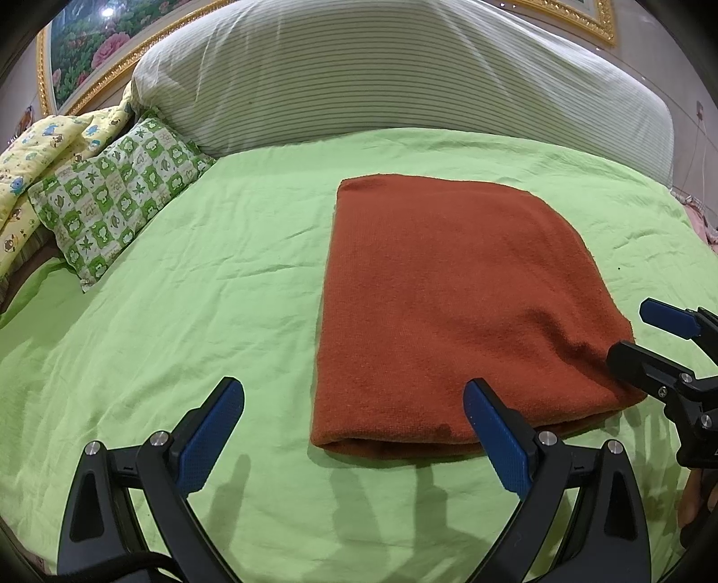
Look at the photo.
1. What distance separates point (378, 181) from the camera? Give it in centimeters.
34.0 cm
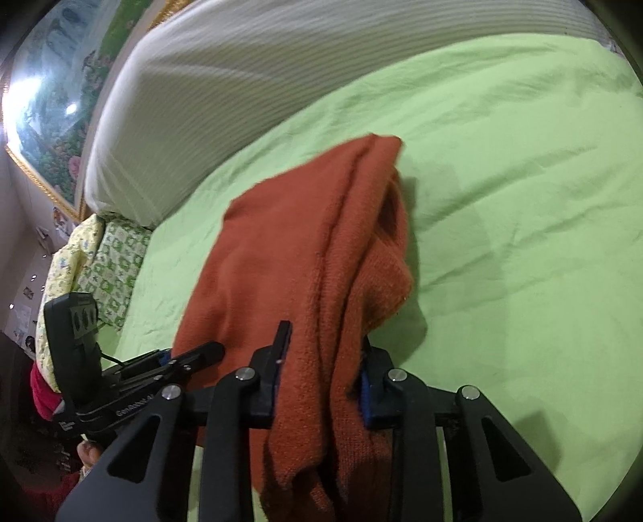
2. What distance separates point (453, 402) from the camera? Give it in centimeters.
6.4 cm
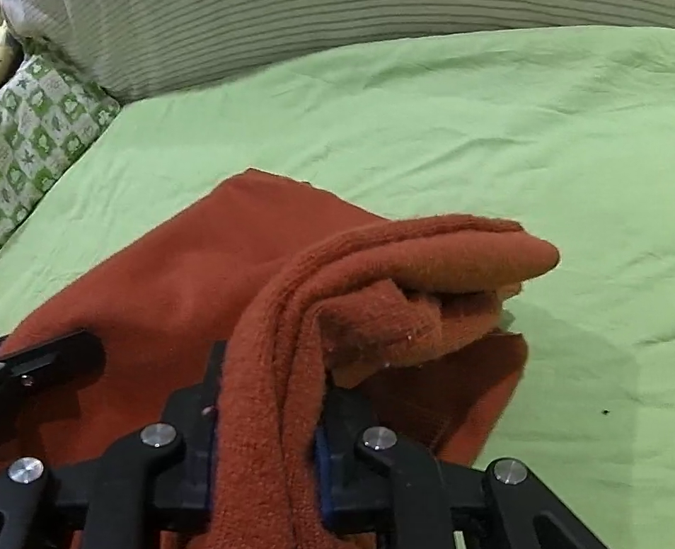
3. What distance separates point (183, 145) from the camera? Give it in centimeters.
41.6 cm
